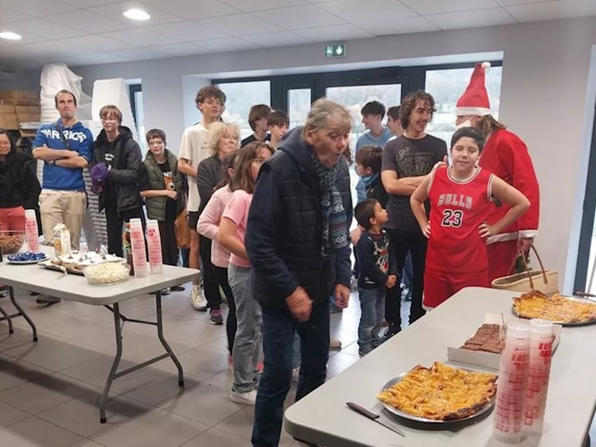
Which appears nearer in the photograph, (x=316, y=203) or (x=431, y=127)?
(x=316, y=203)

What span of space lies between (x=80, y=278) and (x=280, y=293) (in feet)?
4.22

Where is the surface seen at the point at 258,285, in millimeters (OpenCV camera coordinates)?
(-138, 213, 1741)

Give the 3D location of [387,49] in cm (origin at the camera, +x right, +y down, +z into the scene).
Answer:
(84, -163, 469)

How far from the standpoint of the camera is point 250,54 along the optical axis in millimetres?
5476

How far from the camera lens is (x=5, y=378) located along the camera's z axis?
2.95 meters

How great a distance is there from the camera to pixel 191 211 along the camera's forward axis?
12.6 ft

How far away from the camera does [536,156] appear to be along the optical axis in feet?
13.4

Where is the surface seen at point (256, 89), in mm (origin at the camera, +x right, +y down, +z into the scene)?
(-511, -1642, 6171)

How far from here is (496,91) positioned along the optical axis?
4.61 meters

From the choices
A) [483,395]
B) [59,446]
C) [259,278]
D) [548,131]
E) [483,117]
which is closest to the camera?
[483,395]

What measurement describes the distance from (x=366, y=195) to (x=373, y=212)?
2.05ft

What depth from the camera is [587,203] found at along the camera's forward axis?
4.24 meters

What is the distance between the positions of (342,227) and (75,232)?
322 centimetres

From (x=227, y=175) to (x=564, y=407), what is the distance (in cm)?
197

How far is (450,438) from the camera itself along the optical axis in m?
0.99

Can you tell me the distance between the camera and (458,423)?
1.02 m

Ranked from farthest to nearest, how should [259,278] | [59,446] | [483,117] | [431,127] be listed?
[431,127], [483,117], [59,446], [259,278]

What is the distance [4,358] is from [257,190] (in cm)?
250

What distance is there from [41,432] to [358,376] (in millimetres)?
1885

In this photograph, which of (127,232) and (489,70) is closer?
(127,232)

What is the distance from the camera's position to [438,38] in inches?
174
